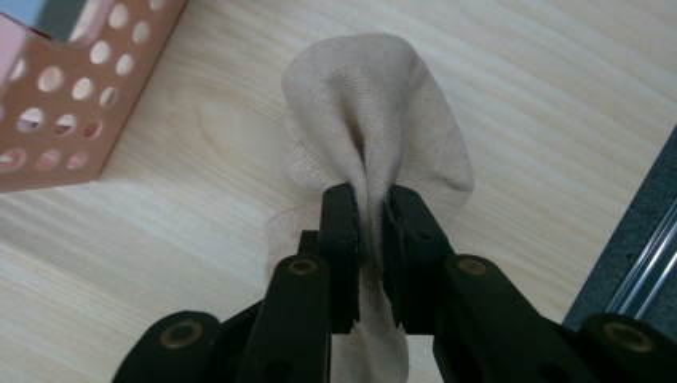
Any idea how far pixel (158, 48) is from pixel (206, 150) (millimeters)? about 51 millimeters
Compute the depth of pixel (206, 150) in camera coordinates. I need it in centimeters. about 17 centimeters
